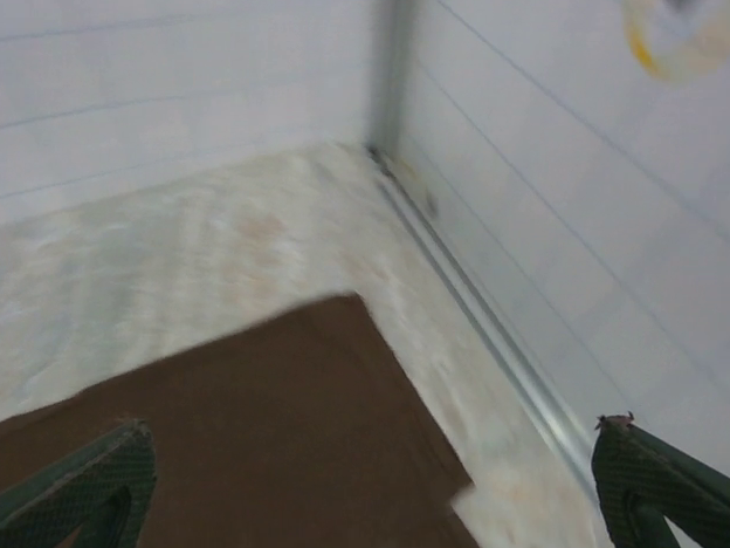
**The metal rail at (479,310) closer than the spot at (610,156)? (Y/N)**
N

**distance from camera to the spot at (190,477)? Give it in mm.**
I'd say 364mm.

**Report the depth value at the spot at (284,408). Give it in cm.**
40.2cm.

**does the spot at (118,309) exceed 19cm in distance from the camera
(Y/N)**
Y

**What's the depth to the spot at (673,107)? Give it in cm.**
Somewhere near 28.0cm.

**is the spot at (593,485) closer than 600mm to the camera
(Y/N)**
Y

